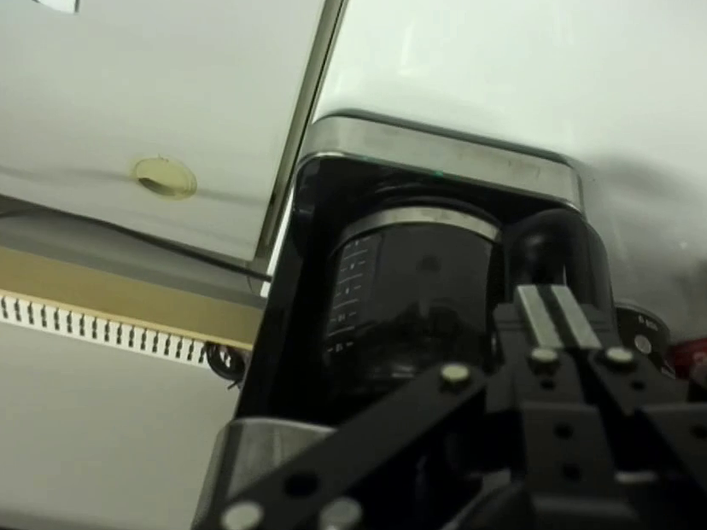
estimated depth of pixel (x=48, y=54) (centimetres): 62.9
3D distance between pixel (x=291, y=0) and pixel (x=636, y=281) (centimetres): 38.1
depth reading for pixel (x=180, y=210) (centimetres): 76.2
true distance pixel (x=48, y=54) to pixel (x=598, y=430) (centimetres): 66.2
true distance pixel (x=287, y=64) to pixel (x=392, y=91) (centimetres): 21.2
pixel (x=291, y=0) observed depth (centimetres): 54.1
